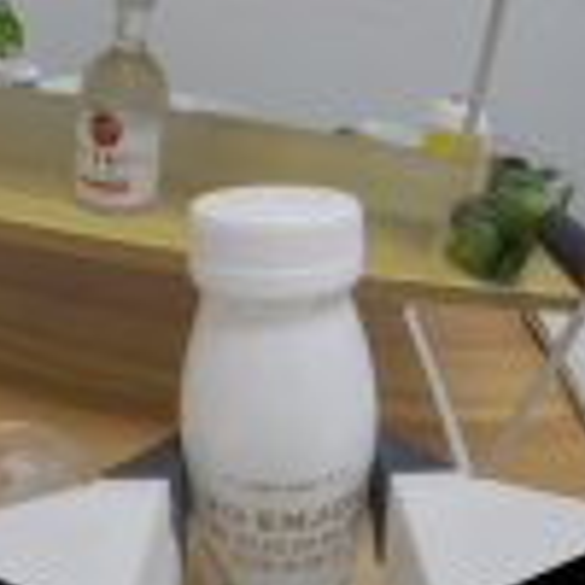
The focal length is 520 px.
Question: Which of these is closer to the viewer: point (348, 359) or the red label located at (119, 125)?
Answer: Point (348, 359).

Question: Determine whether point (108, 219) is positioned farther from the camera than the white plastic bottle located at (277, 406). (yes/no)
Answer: Yes.

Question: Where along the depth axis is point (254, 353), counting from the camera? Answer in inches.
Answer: 3.8 in.

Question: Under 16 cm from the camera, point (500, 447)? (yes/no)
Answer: No.

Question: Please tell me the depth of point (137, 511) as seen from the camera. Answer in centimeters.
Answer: 8.8 cm.

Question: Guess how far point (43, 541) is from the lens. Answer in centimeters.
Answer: 7.2 cm.

